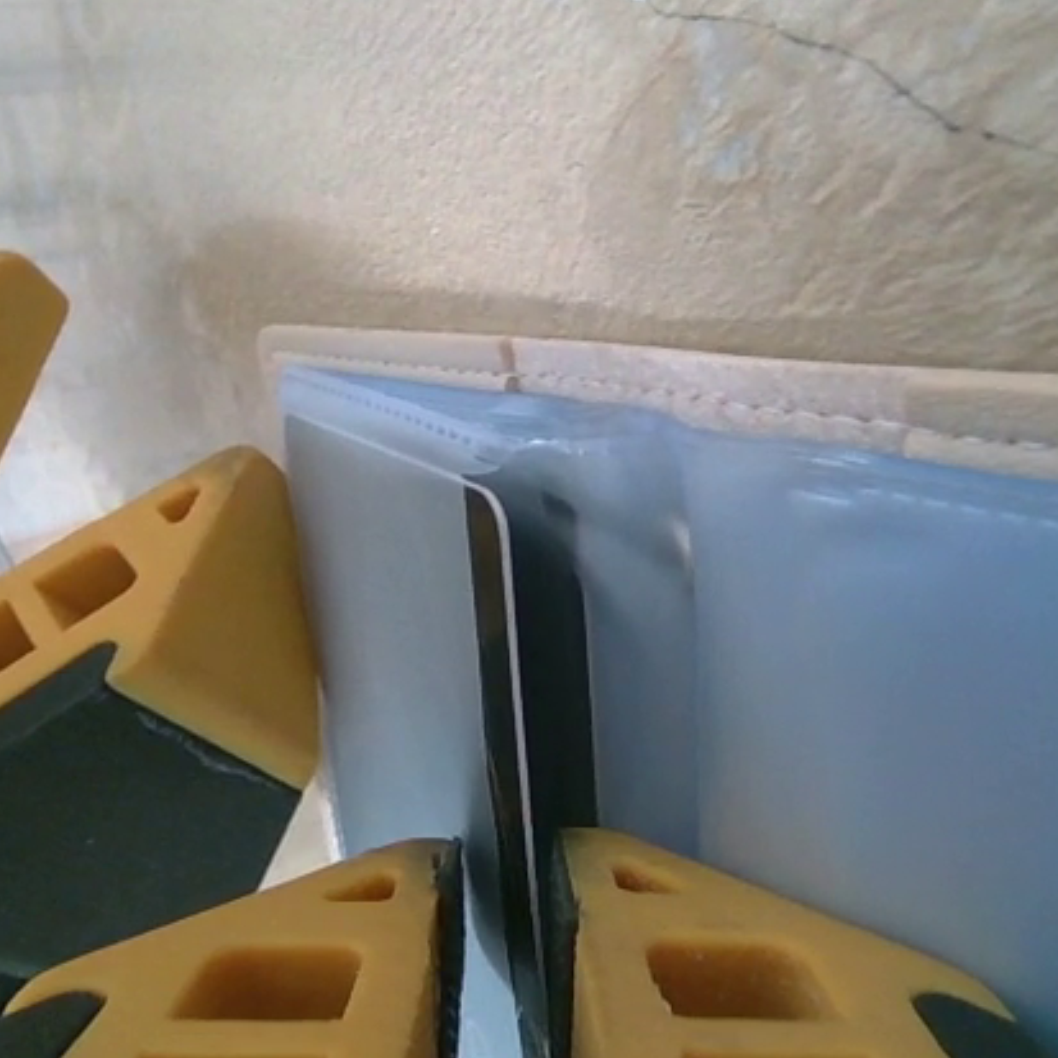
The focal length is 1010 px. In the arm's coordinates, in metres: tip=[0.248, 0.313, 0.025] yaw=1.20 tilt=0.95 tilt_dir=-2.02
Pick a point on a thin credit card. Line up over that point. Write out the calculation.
Thin credit card: pixel (503, 726)
Going straight down, the gripper lands at: (518, 872)
Offset right in the image ≈ -0.005 m
Offset up in the image ≈ 0.012 m
Image right, in the arm's axes = (cos(yaw), sin(yaw)) = (cos(1.20), sin(1.20)) = (0.362, 0.932)
Image up, in the arm's axes = (-sin(yaw), cos(yaw)) = (-0.932, 0.362)
Move = offset right * image right + offset up * image up = -0.005 * (0.362, 0.932) + 0.012 * (-0.932, 0.362) = (-0.013, 0.000) m
Target = tip + move = (0.248, 0.313) + (-0.013, 0.000) = (0.235, 0.313) m
Length of the move = sqrt((-0.013)^2 + 0.000^2) = 0.013 m
Lined up before moving (within 0.02 m)? 0.013 < 0.02, so yes
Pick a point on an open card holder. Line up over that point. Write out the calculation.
Open card holder: pixel (969, 675)
Going straight down, the gripper lands at: (518, 872)
Offset right in the image ≈ 0.033 m
Offset up in the image ≈ 0.034 m
Image right, in the arm's axes = (cos(yaw), sin(yaw)) = (cos(1.20), sin(1.20)) = (0.362, 0.932)
Image up, in the arm's axes = (-sin(yaw), cos(yaw)) = (-0.932, 0.362)
Move = offset right * image right + offset up * image up = 0.033 * (0.362, 0.932) + 0.034 * (-0.932, 0.362) = (-0.020, 0.043) m
Target = tip + move = (0.248, 0.313) + (-0.020, 0.043) = (0.228, 0.356) m
Length of the move = sqrt((-0.020)^2 + 0.043^2) = 0.047 m
Lined up before moving (within 0.02 m)? 0.047 >= 0.02, so no
